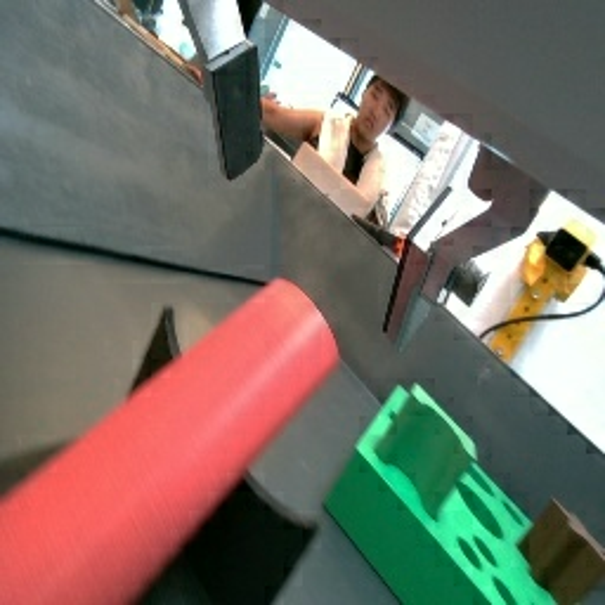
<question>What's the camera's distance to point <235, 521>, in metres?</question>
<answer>Seen from the camera, point <235, 521> lies at a depth of 0.178 metres.</answer>
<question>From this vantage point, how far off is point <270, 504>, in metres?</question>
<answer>From the lens, point <270, 504> is about 0.170 metres away.</answer>
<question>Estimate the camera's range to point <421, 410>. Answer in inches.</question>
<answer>Along the camera's viewing axis, point <421, 410> is 11.8 inches out.</answer>
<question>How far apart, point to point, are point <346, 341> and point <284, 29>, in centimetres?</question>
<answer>In the real scene, point <346, 341> and point <284, 29> are separated by 409.9 centimetres, point to point.</answer>
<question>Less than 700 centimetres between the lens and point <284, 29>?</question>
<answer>yes</answer>
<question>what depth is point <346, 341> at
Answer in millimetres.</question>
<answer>Along the camera's viewing axis, point <346, 341> is 598 millimetres out.</answer>
